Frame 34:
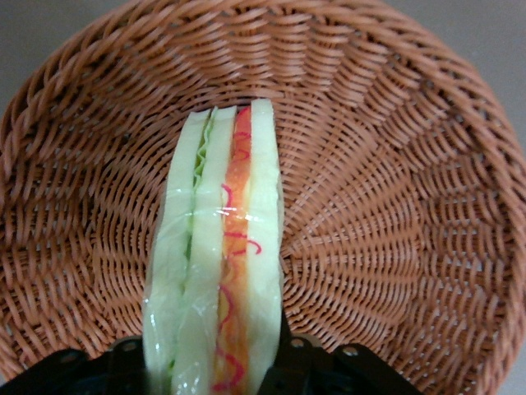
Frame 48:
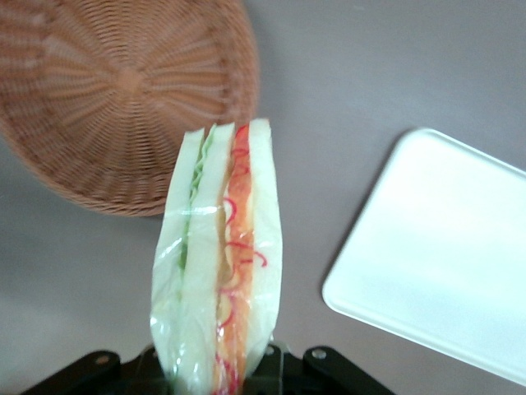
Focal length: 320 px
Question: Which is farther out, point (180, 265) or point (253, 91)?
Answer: Point (253, 91)

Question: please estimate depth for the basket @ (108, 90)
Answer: Approx. 36.9 cm

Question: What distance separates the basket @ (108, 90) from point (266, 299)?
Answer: Approx. 34.9 cm

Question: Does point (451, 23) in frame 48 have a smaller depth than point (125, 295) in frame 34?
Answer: No

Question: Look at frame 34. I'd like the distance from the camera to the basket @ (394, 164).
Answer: Approx. 19.7 cm

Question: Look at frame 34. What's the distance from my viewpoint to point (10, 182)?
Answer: Approx. 15.8 cm

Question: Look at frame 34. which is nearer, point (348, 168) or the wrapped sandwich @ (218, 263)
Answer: The wrapped sandwich @ (218, 263)

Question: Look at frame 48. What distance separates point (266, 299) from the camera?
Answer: Approx. 12.5 cm

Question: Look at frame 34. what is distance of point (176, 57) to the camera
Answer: Approx. 16.4 cm

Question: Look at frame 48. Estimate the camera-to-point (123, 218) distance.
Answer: Approx. 42.3 cm

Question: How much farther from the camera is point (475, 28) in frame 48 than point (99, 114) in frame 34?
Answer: 18.7 cm

